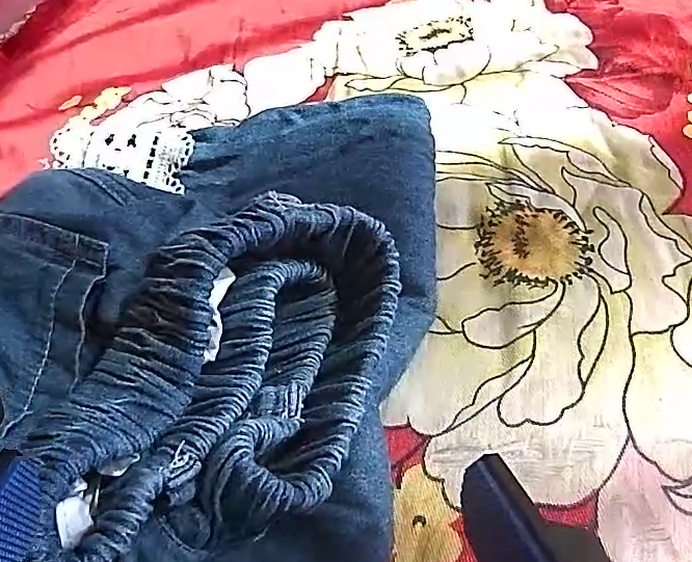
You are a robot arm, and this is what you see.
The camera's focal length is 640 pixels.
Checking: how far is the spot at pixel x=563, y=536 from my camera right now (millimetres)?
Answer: Around 88 mm.
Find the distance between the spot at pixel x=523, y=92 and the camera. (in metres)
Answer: That's 0.269 m.
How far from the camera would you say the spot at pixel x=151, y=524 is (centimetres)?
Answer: Somewhere near 13.5 cm.
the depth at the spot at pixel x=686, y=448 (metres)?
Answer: Close to 0.145 m.
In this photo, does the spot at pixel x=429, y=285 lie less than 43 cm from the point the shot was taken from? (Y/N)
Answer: Y.
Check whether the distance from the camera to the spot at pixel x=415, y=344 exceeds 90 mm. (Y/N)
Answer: Y.
